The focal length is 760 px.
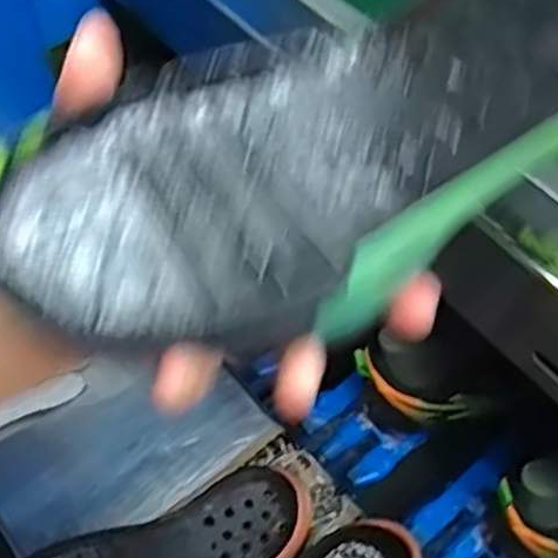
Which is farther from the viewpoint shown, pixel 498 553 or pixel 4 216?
pixel 498 553

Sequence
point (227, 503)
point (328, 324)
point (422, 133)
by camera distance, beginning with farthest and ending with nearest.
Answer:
point (227, 503), point (422, 133), point (328, 324)

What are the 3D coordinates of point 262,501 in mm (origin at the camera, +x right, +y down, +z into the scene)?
(-13, 182, 629)

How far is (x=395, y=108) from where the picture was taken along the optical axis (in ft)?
0.887

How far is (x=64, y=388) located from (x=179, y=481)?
142 millimetres

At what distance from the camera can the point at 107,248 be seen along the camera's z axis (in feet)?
0.815

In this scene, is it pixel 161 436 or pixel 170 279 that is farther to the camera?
pixel 161 436

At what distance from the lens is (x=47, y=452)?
2.248 feet

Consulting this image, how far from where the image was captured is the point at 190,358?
0.763 ft

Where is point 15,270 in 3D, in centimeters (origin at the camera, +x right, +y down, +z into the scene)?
(-8.2, -0.3, 23.8)

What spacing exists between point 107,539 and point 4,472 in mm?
130

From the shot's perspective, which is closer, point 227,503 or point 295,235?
point 295,235

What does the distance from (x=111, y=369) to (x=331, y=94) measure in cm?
50.3

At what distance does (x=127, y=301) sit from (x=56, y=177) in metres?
0.052

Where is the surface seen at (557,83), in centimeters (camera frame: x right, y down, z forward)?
(9.9, -7.0, 26.8)

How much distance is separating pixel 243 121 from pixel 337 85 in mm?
37

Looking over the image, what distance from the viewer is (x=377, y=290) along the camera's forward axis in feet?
0.778

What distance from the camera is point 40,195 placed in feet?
0.821

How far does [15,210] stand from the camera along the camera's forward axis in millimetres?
246

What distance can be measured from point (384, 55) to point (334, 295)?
0.329 ft

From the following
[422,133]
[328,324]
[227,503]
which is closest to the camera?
[328,324]

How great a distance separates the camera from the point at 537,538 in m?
0.591

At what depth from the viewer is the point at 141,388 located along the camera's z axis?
27.92 inches
